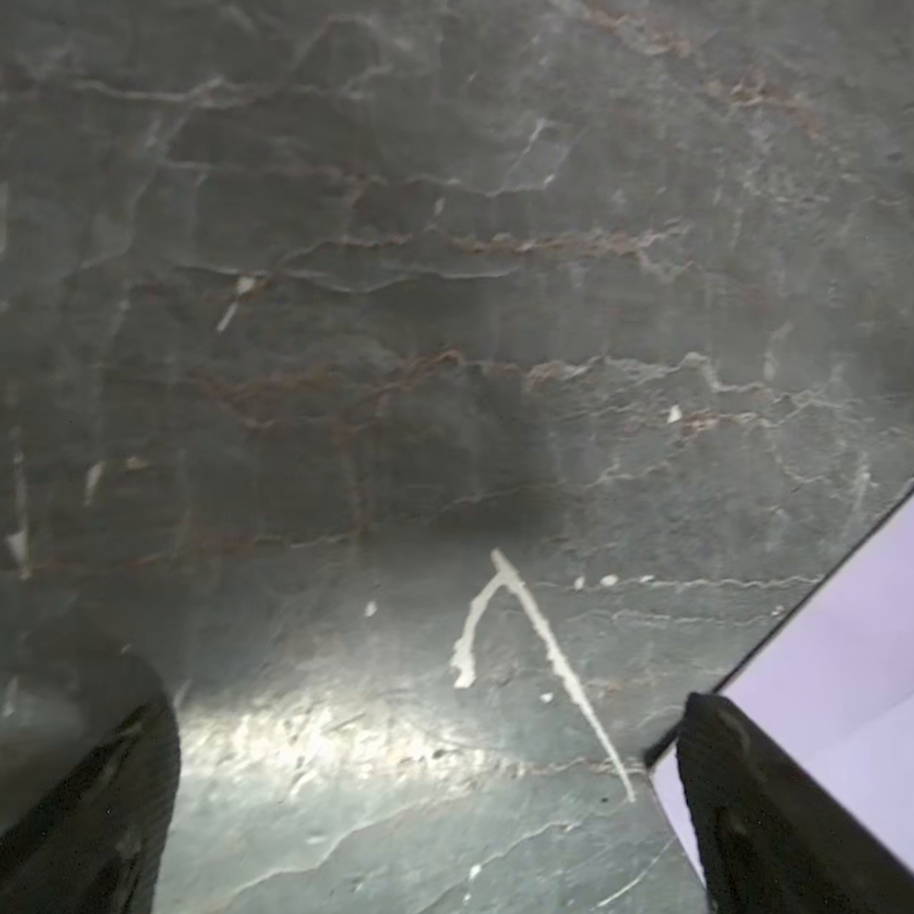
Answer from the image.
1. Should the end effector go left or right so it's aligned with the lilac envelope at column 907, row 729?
Right.
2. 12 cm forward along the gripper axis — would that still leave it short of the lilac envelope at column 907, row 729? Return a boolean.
False
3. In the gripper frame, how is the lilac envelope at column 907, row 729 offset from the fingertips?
Right by 13.6 cm, down by 7.2 cm, forward by 5.5 cm.
